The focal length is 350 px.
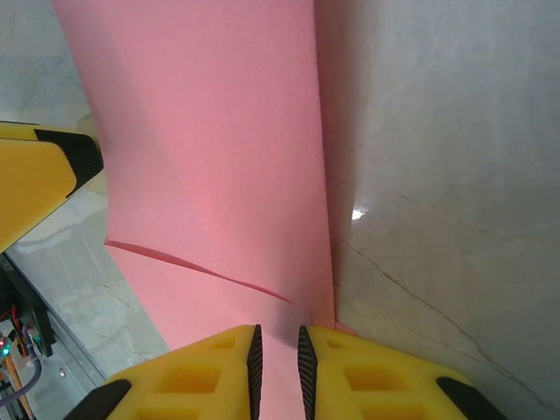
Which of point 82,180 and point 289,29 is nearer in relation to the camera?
point 289,29

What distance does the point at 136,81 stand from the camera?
10.6 cm

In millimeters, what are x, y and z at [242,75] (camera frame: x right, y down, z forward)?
(-8, -30, 77)

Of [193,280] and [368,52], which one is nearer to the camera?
[368,52]

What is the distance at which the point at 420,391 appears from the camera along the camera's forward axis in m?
0.059

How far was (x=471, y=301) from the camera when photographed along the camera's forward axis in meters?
0.061

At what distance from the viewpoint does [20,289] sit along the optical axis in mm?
343

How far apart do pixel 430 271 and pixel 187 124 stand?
7.1 centimetres

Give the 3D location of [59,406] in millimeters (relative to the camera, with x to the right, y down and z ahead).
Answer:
(-276, 245, 428)

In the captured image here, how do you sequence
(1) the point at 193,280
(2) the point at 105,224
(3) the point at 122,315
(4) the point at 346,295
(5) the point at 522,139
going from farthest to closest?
(3) the point at 122,315
(2) the point at 105,224
(1) the point at 193,280
(4) the point at 346,295
(5) the point at 522,139

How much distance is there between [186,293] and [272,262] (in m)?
0.053

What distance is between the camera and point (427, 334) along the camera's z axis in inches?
2.72

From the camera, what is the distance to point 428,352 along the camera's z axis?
0.230ft

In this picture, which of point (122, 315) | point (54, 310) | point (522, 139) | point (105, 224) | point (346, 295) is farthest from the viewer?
point (54, 310)

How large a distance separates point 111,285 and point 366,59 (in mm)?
175

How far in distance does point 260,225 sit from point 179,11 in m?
0.056

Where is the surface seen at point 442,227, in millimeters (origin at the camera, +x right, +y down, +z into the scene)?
(28, 3, 61)

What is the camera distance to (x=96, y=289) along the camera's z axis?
20.3cm

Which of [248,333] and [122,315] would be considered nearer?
[248,333]

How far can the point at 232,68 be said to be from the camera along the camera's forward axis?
0.258 ft

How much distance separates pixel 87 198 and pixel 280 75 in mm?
137

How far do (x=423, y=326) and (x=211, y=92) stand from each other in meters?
0.071

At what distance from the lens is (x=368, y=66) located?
2.39 inches
